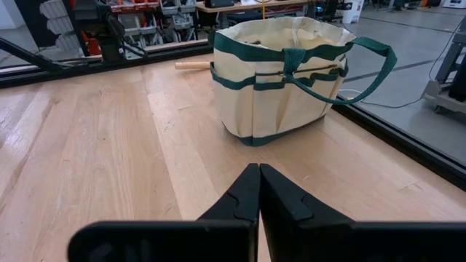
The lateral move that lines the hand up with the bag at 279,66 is 4.0 cm right.
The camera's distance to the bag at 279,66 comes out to 26.1 cm.
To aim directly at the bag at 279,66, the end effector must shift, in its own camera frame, up.
